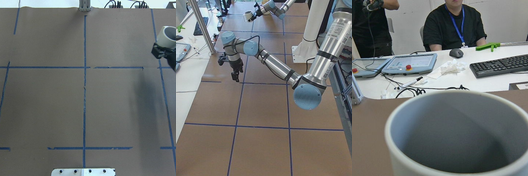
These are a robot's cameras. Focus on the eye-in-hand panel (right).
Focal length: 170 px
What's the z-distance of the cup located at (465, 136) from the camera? approx. 14.7 cm
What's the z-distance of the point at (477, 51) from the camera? approx. 109.1 cm
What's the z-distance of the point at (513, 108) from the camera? approx. 11.5 cm
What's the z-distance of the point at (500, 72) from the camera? approx. 81.1 cm
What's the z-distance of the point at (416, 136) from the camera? approx. 13.4 cm
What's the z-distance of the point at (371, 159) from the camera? approx. 38.1 cm
